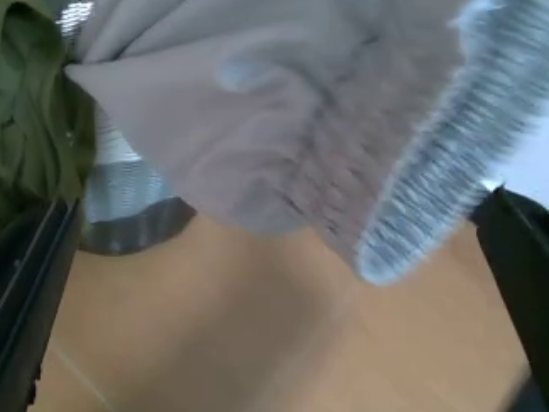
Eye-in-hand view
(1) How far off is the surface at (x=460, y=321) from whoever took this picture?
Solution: 1059 mm.
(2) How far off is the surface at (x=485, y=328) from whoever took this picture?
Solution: 1069 mm.
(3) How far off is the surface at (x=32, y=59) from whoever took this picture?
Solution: 482 mm.
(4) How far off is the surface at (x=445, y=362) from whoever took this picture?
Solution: 993 mm.
